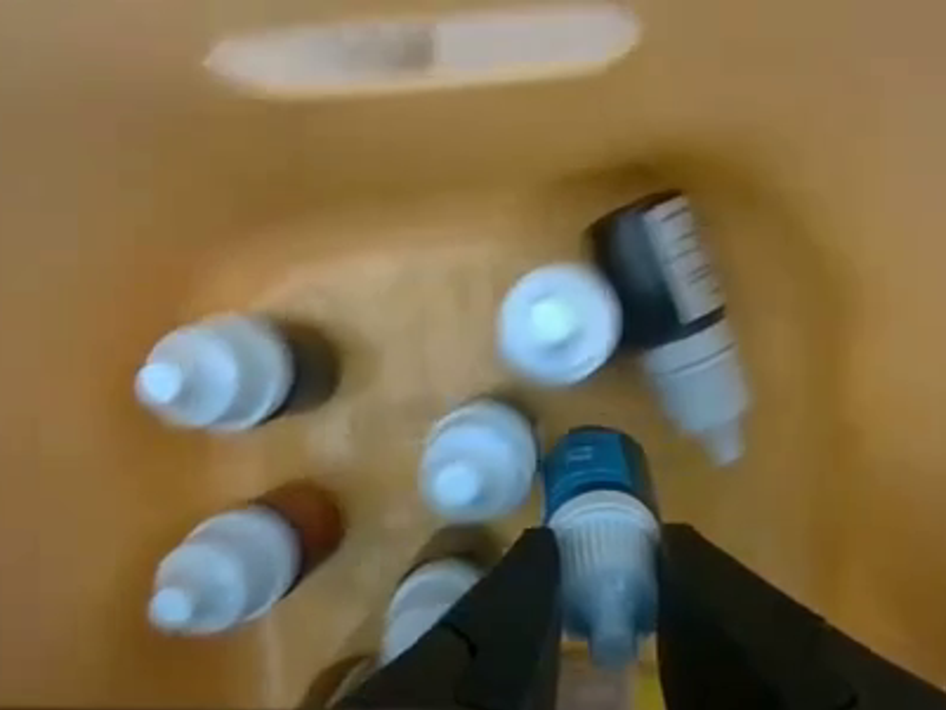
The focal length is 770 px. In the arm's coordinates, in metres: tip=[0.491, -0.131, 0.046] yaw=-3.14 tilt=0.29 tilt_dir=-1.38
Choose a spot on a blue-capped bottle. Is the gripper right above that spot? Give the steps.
Blue-capped bottle: at (602, 503)
Where the gripper would land: (608, 565)
Error right in the image ≈ -0.001 m
Error up in the image ≈ 0.010 m
Image right, in the arm's axes = (cos(yaw), sin(yaw)) = (cos(-3.14), sin(-3.14)) = (-1.000, -0.002)
Image up, in the arm's axes = (-sin(yaw), cos(yaw)) = (0.002, -1.000)
Move = error right × image right + error up × image up = -0.001 × (-1.000, -0.002) + 0.010 × (0.002, -1.000) = (0.001, -0.010) m
Target = tip + move = (0.491, -0.131) + (0.001, -0.010) = (0.492, -0.141) m
Length of the move = √(0.001² + (-0.010)²) = 0.010 m
Lined up (within 0.02 m)? 0.010 < 0.02, so yes
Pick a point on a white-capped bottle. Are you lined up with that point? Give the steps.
White-capped bottle: at (475, 482)
Where the gripper would land: (608, 565)
Error right in the image ≈ -0.020 m
Error up in the image ≈ 0.012 m
Image right, in the arm's axes = (cos(yaw), sin(yaw)) = (cos(-3.14), sin(-3.14)) = (-1.000, -0.002)
Image up, in the arm's axes = (-sin(yaw), cos(yaw)) = (0.002, -1.000)
Move = error right × image right + error up × image up = -0.020 × (-1.000, -0.002) + 0.012 × (0.002, -1.000) = (0.020, -0.012) m
Target = tip + move = (0.491, -0.131) + (0.020, -0.012) = (0.511, -0.143) m
Length of the move = √(0.020² + (-0.012)²) = 0.023 m
Lined up (within 0.02 m)? 0.023 ≥ 0.02, so no
